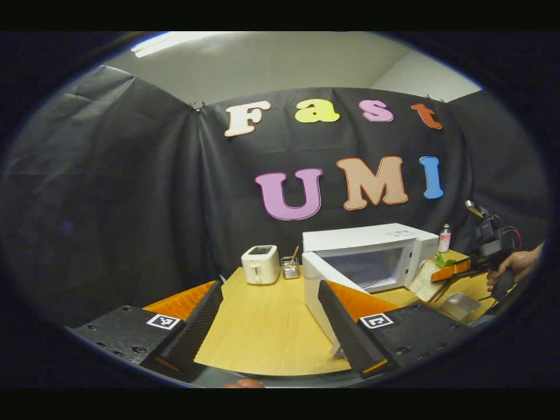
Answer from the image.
[request] Can you tell how far the surface at (x=396, y=178) is from the camera, in cm?
[reply] approximately 75.7 centimeters
[request] Can you tell how far the surface at (x=355, y=136) is from the camera, in cm?
[reply] approximately 80.9 centimeters
[request] Can you tell how far the surface at (x=258, y=132) is from the camera, in cm?
[reply] approximately 84.6 centimeters
[request] Can you tell how far the surface at (x=340, y=186) is from the camera, in cm?
[reply] approximately 83.8 centimeters
[request] Can you tell how far the surface at (x=154, y=328) is from the camera, in cm?
[reply] approximately 5.3 centimeters
[request] Can you tell how far the surface at (x=356, y=248) is from the camera, in cm?
[reply] approximately 44.2 centimeters
